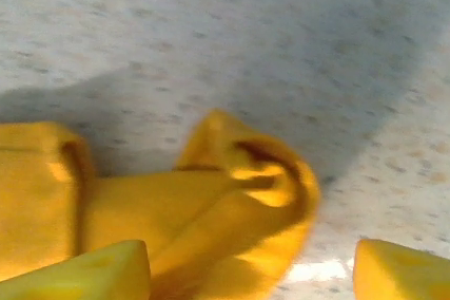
From the hand's current position, the yellow cloth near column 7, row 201 is to the left.
The approach depth from the fingertips to the yellow cloth is about 2.8 cm.
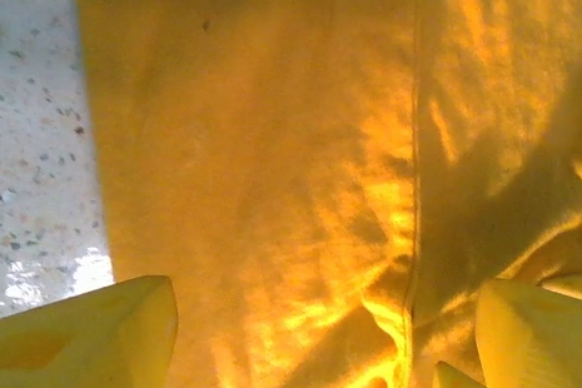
From the hand's current position, the yellow cloth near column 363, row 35 is to the right.
The approach depth from the fingertips to the yellow cloth is about 9.2 cm.
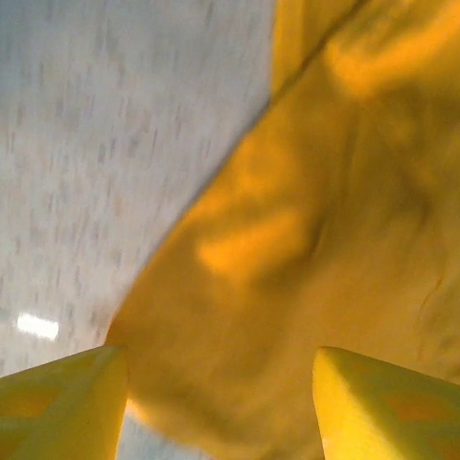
From the hand's current position, the yellow cloth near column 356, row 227 is to the right.
The approach depth from the fingertips to the yellow cloth is about 8.1 cm.
